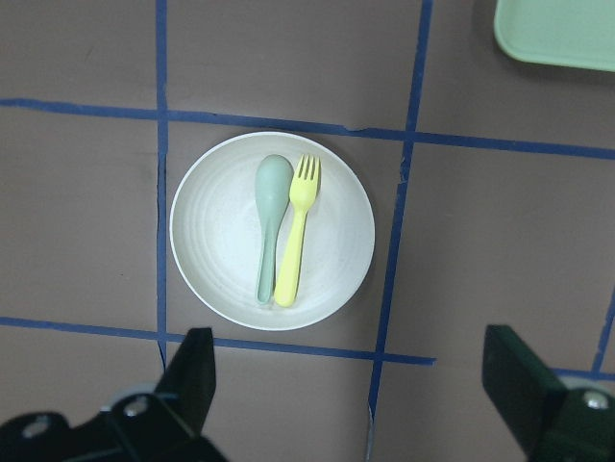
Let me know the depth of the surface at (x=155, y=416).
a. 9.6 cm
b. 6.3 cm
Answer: a.
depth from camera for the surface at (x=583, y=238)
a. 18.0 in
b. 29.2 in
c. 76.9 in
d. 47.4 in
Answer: a.
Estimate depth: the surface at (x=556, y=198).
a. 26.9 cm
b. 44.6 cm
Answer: b.
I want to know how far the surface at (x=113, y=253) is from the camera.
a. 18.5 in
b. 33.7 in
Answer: a.
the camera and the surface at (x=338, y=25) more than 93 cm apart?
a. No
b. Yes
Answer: a.
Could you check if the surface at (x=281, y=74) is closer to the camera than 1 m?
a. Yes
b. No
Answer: a.
